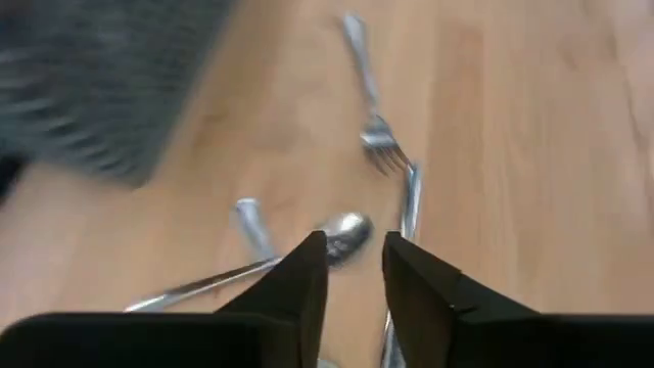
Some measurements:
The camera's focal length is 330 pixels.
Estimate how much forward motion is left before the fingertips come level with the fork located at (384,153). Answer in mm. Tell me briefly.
168 millimetres from the fingertips.

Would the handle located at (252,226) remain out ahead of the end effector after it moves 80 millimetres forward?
yes

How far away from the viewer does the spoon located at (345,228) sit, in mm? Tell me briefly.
246 millimetres from the camera.

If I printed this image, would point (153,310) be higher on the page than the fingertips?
No.

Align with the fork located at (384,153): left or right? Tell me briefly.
right

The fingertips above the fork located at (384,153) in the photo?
No.

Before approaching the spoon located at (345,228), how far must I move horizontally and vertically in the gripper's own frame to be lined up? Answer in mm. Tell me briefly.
Shift 1 millimetre right and 57 millimetres down.

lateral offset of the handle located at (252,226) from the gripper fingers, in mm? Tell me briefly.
66 millimetres left, more or less.

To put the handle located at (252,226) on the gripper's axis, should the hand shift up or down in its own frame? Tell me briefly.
Shift down.

